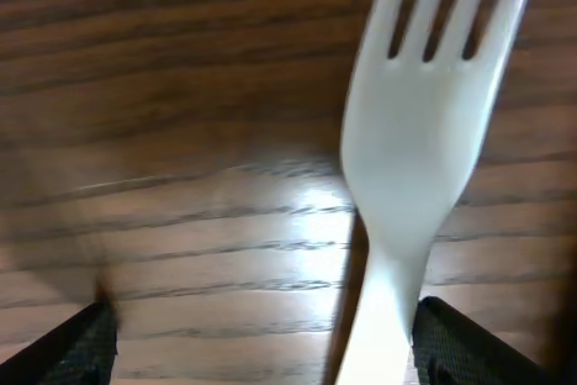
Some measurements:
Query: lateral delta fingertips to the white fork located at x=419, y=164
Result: Right by 0.030 meters.
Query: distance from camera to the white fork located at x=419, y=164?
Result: 0.082 meters.
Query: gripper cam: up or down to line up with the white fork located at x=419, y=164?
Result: Up.
